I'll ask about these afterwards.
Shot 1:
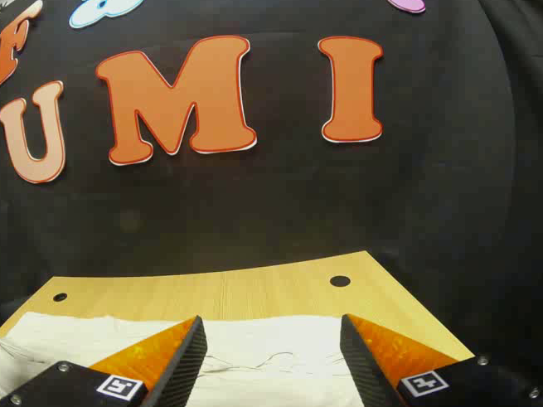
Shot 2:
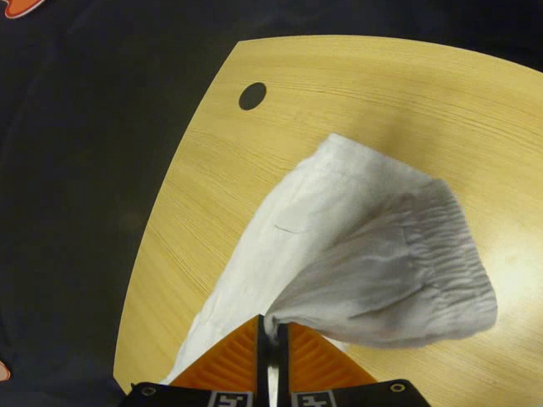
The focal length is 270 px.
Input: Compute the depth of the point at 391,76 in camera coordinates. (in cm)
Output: 26.5 cm
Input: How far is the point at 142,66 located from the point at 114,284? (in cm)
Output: 51.0 cm
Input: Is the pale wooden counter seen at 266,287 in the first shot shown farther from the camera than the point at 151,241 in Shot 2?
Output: yes
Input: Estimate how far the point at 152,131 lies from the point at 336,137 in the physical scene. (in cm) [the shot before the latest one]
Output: 43.6 cm
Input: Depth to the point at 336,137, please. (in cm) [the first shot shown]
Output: 62.3 cm
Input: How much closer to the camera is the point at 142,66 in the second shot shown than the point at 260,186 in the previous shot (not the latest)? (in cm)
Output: 29.7 cm
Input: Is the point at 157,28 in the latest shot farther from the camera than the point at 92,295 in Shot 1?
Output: no
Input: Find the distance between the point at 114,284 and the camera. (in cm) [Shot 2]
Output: 49.5 cm
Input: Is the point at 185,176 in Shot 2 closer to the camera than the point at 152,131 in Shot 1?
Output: yes
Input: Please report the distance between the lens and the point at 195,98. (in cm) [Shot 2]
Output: 48.5 cm
